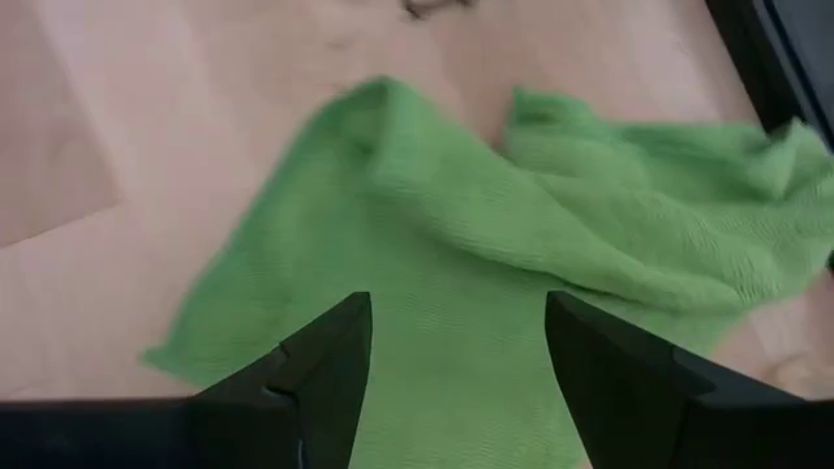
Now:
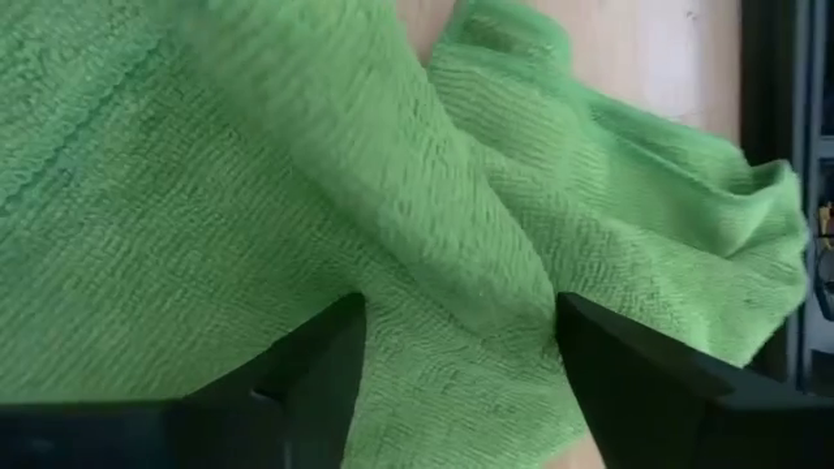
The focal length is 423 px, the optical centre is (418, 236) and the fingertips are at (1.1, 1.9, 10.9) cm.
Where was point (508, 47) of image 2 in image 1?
[549, 118]
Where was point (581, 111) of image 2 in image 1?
[611, 139]
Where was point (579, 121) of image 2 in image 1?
[610, 147]
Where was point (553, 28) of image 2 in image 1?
[572, 100]
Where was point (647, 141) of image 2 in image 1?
[670, 141]
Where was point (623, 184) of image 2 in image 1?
[662, 175]
